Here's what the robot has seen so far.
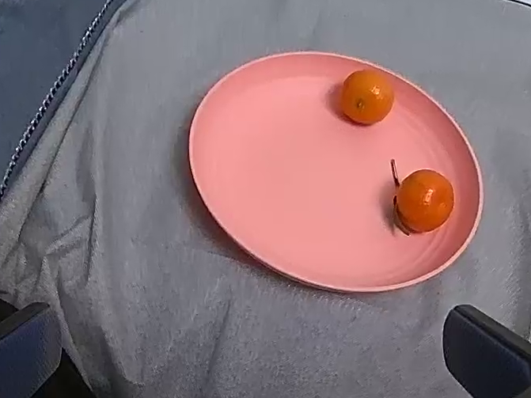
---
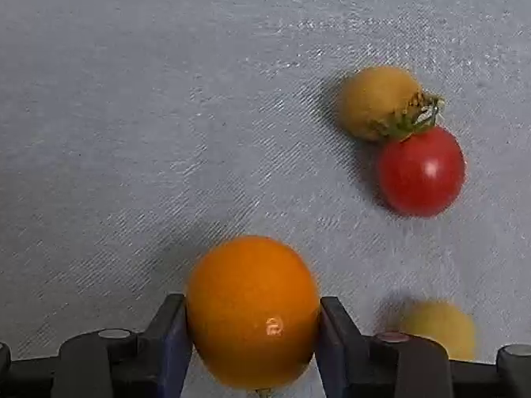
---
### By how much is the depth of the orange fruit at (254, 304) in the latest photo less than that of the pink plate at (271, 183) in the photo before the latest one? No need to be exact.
10 inches

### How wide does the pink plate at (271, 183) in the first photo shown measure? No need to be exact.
8 inches

